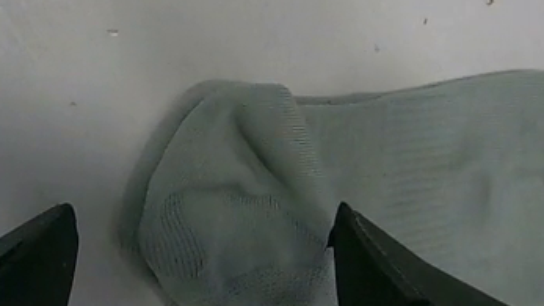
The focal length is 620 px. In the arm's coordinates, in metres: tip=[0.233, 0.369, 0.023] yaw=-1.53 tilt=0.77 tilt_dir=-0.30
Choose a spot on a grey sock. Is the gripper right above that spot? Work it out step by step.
Grey sock: pixel (416, 189)
Spot straight below the gripper: (202, 223)
Error right in the image ≈ 0.070 m
Error up in the image ≈ 0.001 m
Image right, in the arm's axes = (cos(yaw), sin(yaw)) = (cos(-1.53), sin(-1.53)) = (0.041, -0.999)
Image up, in the arm's axes = (-sin(yaw), cos(yaw)) = (0.999, 0.041)
Move = error right * image right + error up * image up = 0.070 * (0.041, -0.999) + 0.001 * (0.999, 0.041) = (0.004, -0.070) m
New position = tip + move = (0.233, 0.369) + (0.004, -0.070) = (0.237, 0.299) m
Length of the move = sqrt(0.004^2 + (-0.070)^2) = 0.070 m
Lined up (within 0.02 m)? 0.070 >= 0.02, so no
